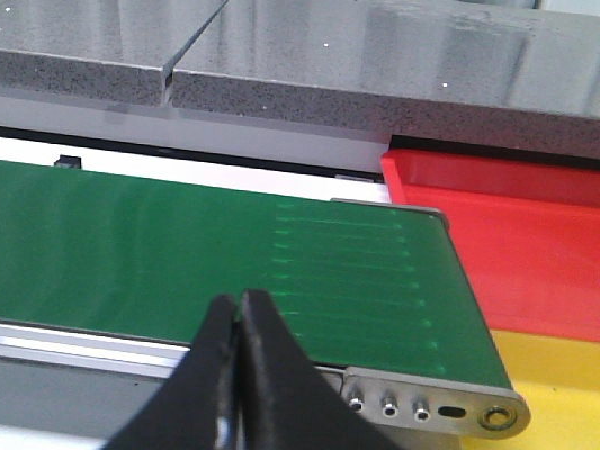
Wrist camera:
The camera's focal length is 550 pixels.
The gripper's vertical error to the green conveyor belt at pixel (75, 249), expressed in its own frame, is 7.1 cm down.
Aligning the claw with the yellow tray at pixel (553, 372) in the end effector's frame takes 18.5 cm to the right and 14.8 cm down.
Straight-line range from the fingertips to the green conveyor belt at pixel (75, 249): 21.4 cm.
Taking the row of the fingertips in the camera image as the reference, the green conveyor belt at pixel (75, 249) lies above it.
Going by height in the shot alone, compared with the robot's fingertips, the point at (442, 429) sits lower.
